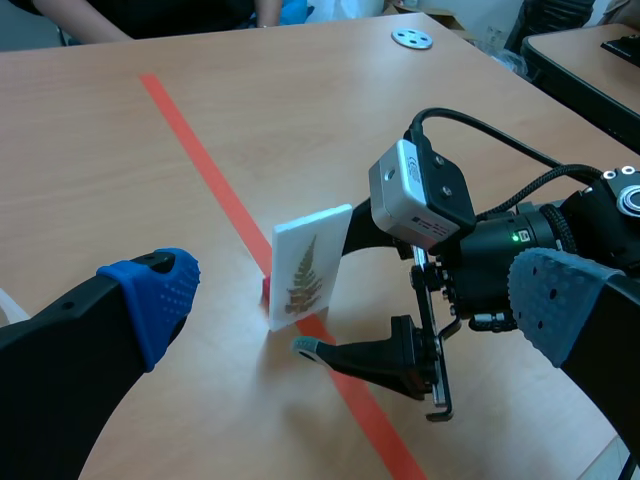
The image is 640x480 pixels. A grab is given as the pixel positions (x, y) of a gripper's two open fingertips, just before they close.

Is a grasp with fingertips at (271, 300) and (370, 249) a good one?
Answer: No

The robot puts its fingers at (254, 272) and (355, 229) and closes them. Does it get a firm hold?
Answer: Yes

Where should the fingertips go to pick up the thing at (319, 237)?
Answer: [[245, 267], [363, 234]]

